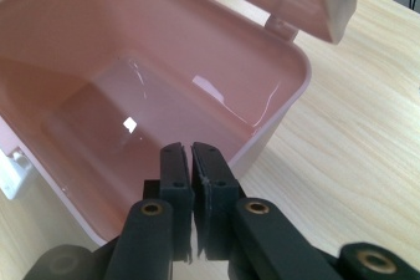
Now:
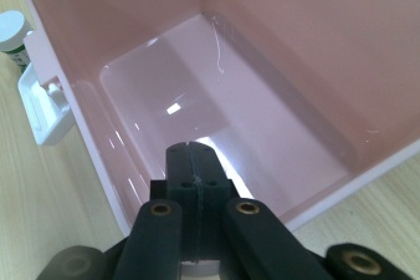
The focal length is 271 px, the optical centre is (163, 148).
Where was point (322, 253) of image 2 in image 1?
hidden
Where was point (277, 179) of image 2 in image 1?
hidden
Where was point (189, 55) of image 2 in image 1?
[115, 96]
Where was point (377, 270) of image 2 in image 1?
on the gripper
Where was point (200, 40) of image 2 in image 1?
[123, 83]
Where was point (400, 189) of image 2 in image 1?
[282, 179]
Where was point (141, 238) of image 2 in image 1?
on the gripper
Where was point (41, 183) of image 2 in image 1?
out of view
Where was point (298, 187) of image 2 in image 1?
hidden
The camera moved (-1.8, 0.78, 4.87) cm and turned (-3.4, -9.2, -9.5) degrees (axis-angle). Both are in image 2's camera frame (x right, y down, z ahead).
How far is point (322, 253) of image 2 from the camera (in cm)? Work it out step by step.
In image 1: hidden, so can't triangulate
Depth by eye ≈ 17.9 cm
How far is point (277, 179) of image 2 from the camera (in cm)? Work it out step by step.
In image 1: hidden, so can't triangulate
Depth by eye ≈ 19.8 cm
